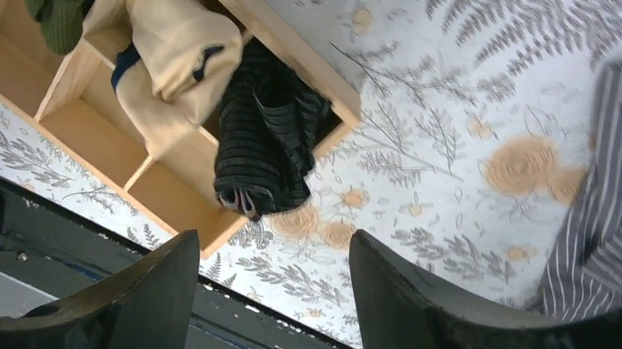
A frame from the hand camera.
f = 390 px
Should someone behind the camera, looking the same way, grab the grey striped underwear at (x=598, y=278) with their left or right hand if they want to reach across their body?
left
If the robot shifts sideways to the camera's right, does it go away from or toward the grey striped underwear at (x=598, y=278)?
toward
